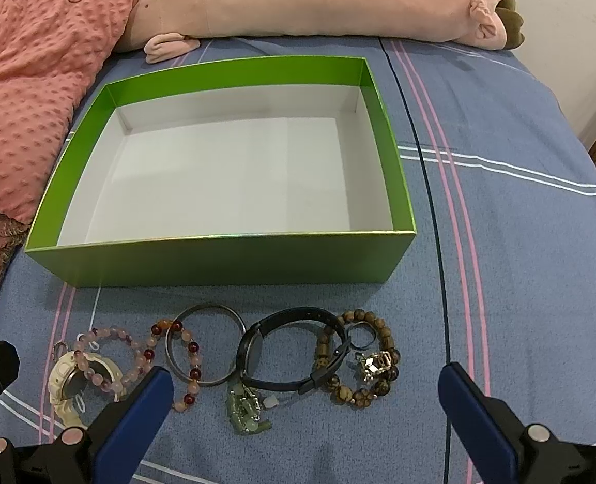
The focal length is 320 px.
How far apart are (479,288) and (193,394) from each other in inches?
9.47

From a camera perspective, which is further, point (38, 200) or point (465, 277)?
point (38, 200)

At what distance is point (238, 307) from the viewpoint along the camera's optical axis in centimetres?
23.0

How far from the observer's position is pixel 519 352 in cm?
20.6

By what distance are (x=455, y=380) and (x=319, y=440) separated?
0.438 ft

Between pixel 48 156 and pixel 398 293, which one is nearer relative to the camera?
pixel 398 293

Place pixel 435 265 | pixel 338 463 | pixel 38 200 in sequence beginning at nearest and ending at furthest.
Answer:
pixel 338 463 < pixel 435 265 < pixel 38 200

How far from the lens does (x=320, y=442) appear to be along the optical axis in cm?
18.2

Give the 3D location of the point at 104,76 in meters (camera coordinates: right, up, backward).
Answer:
(-0.324, 0.288, -0.411)

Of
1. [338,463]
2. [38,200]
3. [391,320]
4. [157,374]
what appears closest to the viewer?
[157,374]

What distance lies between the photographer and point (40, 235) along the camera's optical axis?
19.3 centimetres

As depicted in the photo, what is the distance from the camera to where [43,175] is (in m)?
0.281

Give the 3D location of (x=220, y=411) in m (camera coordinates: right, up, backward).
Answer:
(-0.055, -0.115, -0.193)

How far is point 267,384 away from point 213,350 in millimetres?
53

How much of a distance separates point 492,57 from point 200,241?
63.5 cm

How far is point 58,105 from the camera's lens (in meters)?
0.310

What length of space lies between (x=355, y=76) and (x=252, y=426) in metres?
0.321

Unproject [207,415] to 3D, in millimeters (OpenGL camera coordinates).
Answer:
(-64, -118, -191)

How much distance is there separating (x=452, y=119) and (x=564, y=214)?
0.180 m

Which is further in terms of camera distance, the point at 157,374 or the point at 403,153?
the point at 403,153

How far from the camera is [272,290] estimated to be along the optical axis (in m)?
0.237

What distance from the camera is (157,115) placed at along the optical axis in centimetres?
31.9

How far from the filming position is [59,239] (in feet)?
0.714
